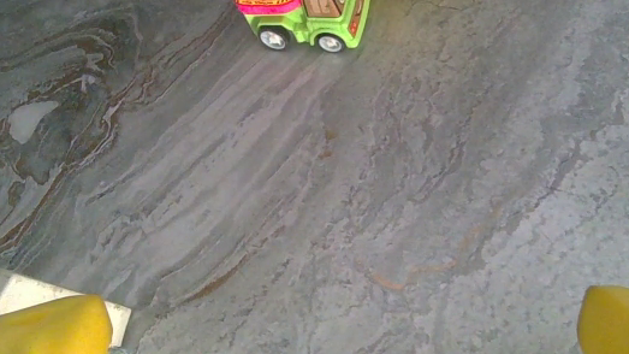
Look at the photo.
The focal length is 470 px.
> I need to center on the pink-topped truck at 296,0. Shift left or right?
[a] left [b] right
[a] left
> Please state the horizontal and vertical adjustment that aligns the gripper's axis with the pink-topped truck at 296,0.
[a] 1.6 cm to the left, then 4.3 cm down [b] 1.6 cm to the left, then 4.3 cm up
[b] 1.6 cm to the left, then 4.3 cm up
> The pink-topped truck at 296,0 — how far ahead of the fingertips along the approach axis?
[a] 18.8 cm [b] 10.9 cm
[b] 10.9 cm
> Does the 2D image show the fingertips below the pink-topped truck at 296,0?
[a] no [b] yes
[b] yes
